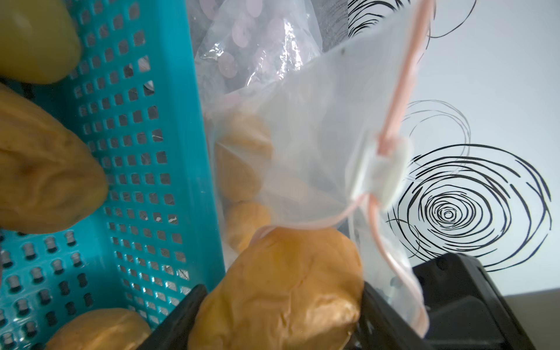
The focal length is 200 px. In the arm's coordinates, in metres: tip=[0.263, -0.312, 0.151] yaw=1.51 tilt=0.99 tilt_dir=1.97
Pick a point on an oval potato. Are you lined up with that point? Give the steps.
Oval potato: pixel (282, 273)
Going straight down, the gripper lands at: (229, 264)
Offset right in the image ≈ -0.015 m, after correcting for the viewing angle (in raw pixels, the point is right of the landing spot)
Offset up in the image ≈ 0.018 m, after correcting for the viewing angle (in raw pixels, the point is below the landing spot)
Image right, in the arm's axes = (cos(yaw), sin(yaw)) = (cos(1.51), sin(1.51)) = (0.061, 0.998)
Image up, in the arm's axes = (-sin(yaw), cos(yaw)) = (-0.998, 0.061)
Move = offset right × image right + offset up × image up = -0.015 × (0.061, 0.998) + 0.018 × (-0.998, 0.061) = (-0.019, -0.014) m
Target = tip + move = (0.263, -0.312) + (-0.019, -0.014) = (0.244, -0.326) m
Distance to move = √((-0.019)² + (-0.014)²) = 0.024 m
Lined up (within 0.02 m)? 0.024 ≥ 0.02, so no
